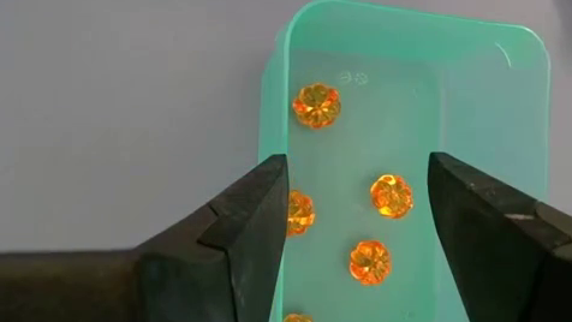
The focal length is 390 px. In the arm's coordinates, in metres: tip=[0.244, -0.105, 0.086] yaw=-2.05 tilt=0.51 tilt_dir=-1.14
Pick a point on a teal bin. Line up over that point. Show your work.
Teal bin: at (438, 77)
Where the gripper would land: (282, 156)
Error right in the picture ≈ 0.093 m
Error up in the picture ≈ 0.044 m
Picture right, in the arm's axes = (cos(yaw), sin(yaw)) = (cos(-2.05), sin(-2.05)) = (-0.461, -0.887)
Picture up, in the arm's axes = (-sin(yaw), cos(yaw)) = (0.887, -0.461)
Move = error right · picture right + error up · picture up = 0.093 · (-0.461, -0.887) + 0.044 · (0.887, -0.461) = (-0.004, -0.103) m
New position = tip + move = (0.244, -0.105) + (-0.004, -0.103) = (0.240, -0.208) m
Length of the move = √((-0.004)² + (-0.103)²) = 0.103 m
Lined up before the move (within 0.02 m)? 0.103 ≥ 0.02, so no
